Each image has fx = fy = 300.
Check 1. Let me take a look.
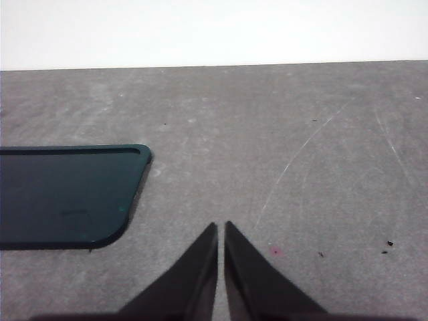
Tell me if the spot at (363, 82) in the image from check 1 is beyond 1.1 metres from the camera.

no

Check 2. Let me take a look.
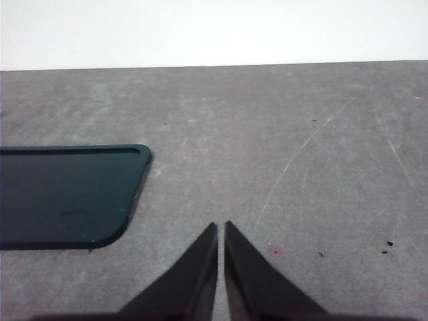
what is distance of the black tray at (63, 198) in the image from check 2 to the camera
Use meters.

0.314 metres

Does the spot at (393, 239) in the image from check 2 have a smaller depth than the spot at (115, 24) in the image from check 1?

yes

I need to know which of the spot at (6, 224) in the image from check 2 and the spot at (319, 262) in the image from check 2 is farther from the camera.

the spot at (6, 224) in the image from check 2

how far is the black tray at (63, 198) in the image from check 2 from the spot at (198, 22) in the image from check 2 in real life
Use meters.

0.480 metres

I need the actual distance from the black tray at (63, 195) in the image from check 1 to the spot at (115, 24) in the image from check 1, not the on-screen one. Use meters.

0.466 metres

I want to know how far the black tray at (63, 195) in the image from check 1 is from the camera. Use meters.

0.316 metres

